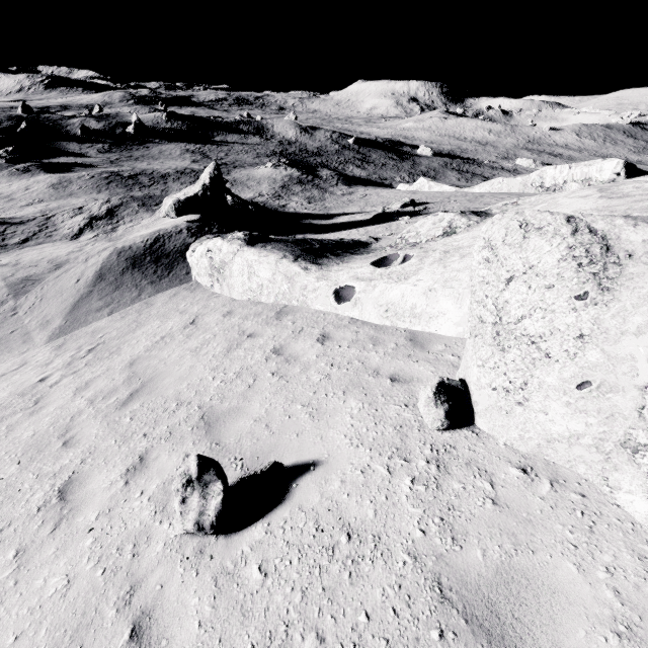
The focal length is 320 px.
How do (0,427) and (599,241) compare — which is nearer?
(599,241)

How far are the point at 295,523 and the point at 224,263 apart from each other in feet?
33.0

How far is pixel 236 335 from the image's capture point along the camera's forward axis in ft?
28.0

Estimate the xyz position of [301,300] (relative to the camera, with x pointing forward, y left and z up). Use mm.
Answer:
(9578, 673, 703)

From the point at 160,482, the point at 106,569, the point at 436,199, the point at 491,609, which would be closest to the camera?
the point at 491,609

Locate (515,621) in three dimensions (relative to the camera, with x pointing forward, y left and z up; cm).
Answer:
(232, -137, -212)

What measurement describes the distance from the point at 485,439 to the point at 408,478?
104 cm

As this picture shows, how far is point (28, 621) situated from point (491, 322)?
18.8 feet

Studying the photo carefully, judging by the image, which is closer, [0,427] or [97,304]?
[0,427]

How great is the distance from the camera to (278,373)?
638 centimetres

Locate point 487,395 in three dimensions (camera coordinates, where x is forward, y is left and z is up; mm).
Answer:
(3732, -1884, -822)

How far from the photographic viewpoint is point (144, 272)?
14.6 meters

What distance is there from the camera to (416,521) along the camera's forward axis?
123 inches

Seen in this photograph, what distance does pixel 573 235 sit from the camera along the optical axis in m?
3.04

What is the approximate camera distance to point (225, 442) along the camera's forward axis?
492 centimetres

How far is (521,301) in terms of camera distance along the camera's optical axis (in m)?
3.29

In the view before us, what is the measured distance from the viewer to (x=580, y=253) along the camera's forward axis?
2.97m

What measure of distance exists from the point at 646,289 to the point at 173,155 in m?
82.4

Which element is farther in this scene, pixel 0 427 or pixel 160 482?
pixel 0 427

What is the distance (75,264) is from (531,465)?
1960cm

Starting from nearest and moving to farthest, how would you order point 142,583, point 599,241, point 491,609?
point 491,609, point 599,241, point 142,583

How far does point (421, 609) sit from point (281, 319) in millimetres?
7057

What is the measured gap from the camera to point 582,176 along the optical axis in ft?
77.6
